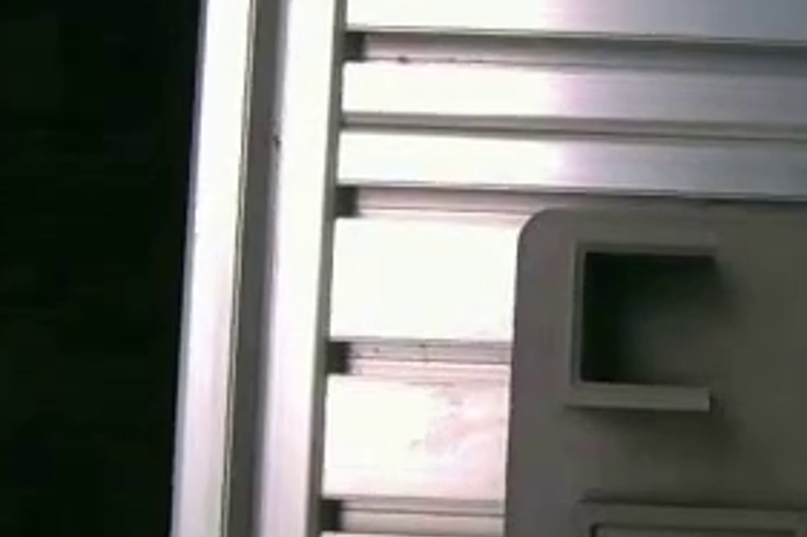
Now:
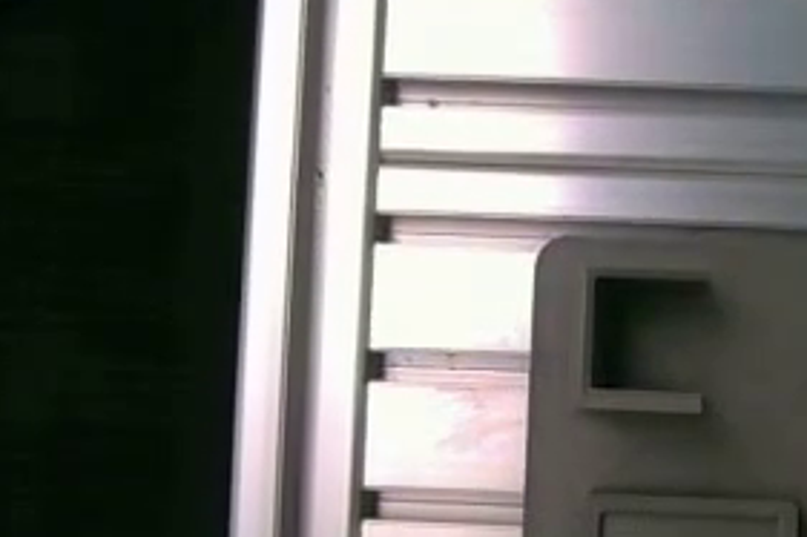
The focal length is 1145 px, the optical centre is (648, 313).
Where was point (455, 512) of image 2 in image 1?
[427, 524]
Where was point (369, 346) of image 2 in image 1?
[329, 334]
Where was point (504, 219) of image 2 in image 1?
[483, 191]
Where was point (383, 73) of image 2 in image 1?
[346, 25]
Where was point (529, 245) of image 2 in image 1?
[512, 220]
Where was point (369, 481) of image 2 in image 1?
[329, 488]
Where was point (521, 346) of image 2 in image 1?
[503, 334]
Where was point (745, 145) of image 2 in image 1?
[757, 106]
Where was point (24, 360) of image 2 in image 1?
[1, 358]
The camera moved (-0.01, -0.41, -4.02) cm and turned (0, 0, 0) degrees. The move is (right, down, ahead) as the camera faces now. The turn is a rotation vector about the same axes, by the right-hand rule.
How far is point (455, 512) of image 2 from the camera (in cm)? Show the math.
Same point in image 1: (427, 524)
Lens distortion: small
Corrected for the turn = (427, 524) rotated by (0, 0, 0) degrees = (427, 524)
Disparity in x = 427 - 455 = -28 px
Pixels from centre = 427 - 648 = -221 px
Depth = (focal length * move right - pixels from centre * move ahead) / disparity = (1145 * (-0.01) - (-221) * (-4.02)) / (-28) = (-11.45 - 888.42) / (-28) = -899.87 / (-28) = 32.1 cm
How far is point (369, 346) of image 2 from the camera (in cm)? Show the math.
Same point in image 1: (329, 334)
Lens distortion: small
Corrected for the turn = (329, 334) rotated by (0, 0, 0) degrees = (329, 334)
Disparity in x = 329 - 369 = -40 px
Pixels from centre = 329 - 648 = -319 px
Depth = (focal length * move right - pixels from centre * move ahead) / disparity = (1145 * (-0.01) - (-319) * (-4.02)) / (-40) = (-11.45 - 1282.38) / (-40) = -1293.83 / (-40) = 32.3 cm
